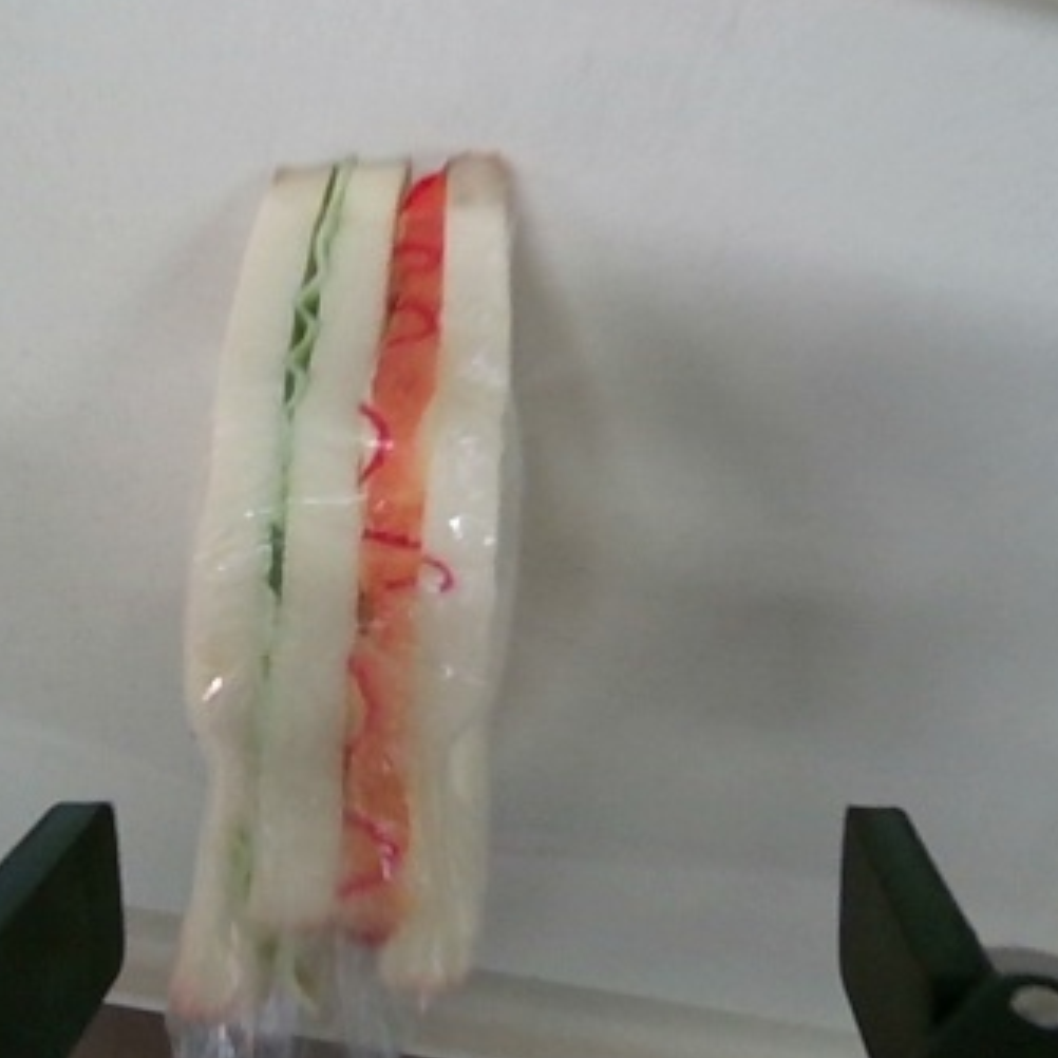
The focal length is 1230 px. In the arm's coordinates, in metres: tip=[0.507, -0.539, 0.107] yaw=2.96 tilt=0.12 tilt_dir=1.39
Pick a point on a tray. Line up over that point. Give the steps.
Tray: at (923, 353)
Spot straight below the gripper: (503, 707)
Error right in the picture: about 0.083 m
Error up in the picture: about 0.040 m
Picture right, in the arm's axes = (cos(yaw), sin(yaw)) = (cos(2.96), sin(2.96)) = (-0.984, 0.181)
Picture up, in the arm's axes = (-sin(yaw), cos(yaw)) = (-0.181, -0.984)
Move = error right * picture right + error up * picture up = 0.083 * (-0.984, 0.181) + 0.040 * (-0.181, -0.984) = (-0.089, -0.024) m
Goal = tip + move = (0.507, -0.539) + (-0.089, -0.024) = (0.418, -0.563) m
Distance to move = sqrt((-0.089)^2 + (-0.024)^2) = 0.092 m
Already lined up (within 0.02 m)? 0.092 >= 0.02, so no
